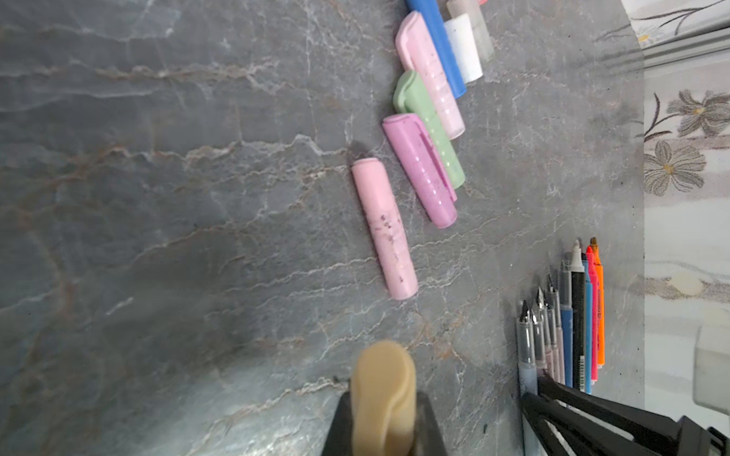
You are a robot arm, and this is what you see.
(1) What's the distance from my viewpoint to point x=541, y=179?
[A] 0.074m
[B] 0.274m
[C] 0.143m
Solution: [B] 0.274m
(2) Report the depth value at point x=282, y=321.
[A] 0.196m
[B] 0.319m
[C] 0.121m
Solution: [C] 0.121m
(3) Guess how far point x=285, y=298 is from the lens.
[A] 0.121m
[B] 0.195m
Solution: [A] 0.121m
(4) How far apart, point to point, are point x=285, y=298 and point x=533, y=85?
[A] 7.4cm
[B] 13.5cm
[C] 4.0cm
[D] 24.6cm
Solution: [D] 24.6cm
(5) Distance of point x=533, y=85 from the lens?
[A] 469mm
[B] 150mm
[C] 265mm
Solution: [C] 265mm
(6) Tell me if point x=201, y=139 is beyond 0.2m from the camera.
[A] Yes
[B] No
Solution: [B] No
